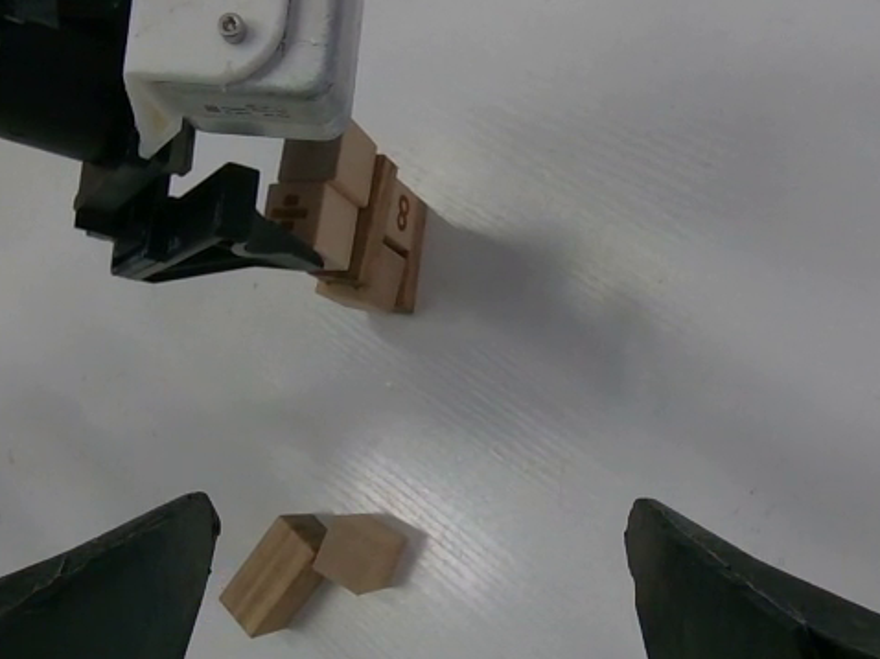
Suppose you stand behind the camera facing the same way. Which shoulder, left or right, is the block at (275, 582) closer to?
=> Left.
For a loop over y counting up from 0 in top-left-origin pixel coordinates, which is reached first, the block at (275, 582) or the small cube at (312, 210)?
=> The small cube.
